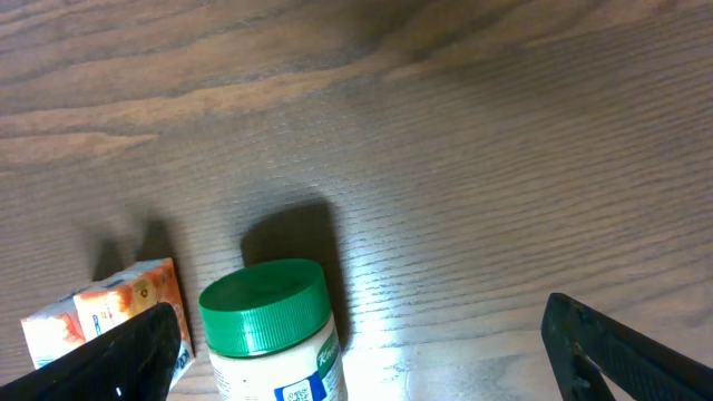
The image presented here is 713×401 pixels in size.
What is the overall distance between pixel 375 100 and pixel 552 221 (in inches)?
4.84

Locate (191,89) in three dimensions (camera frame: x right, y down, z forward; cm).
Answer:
(-9.5, -6.4, 21.0)

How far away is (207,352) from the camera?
0.785ft

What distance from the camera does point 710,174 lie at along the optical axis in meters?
0.197

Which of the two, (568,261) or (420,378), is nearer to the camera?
(568,261)

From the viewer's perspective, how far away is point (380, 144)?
8.17 inches

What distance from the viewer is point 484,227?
0.695 ft

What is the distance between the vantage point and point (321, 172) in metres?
0.213

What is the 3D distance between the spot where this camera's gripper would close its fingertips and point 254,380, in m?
0.090

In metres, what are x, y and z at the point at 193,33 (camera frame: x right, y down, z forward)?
(-0.091, -0.094, 0.204)

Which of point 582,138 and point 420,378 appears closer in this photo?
point 582,138

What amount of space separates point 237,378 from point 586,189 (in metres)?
0.207

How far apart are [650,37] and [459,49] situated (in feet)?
0.322

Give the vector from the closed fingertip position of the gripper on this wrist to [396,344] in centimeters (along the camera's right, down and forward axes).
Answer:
(2.7, 5.8, 13.4)

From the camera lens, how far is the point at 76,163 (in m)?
0.223

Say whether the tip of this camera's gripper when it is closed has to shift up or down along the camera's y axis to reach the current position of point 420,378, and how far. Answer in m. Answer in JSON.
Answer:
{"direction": "down", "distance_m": 0.081}

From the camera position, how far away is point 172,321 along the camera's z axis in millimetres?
94

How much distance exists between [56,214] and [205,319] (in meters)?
0.143

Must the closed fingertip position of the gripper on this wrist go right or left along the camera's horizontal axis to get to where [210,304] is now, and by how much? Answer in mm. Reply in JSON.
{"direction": "left", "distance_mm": 67}

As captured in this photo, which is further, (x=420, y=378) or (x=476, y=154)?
(x=420, y=378)

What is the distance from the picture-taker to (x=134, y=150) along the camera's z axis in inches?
8.61

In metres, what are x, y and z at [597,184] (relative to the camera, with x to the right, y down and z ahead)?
(0.138, -0.008, 0.203)

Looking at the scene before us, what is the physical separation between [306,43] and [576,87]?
0.149 m

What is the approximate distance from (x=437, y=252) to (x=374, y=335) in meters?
0.067

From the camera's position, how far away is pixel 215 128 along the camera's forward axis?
0.213 meters
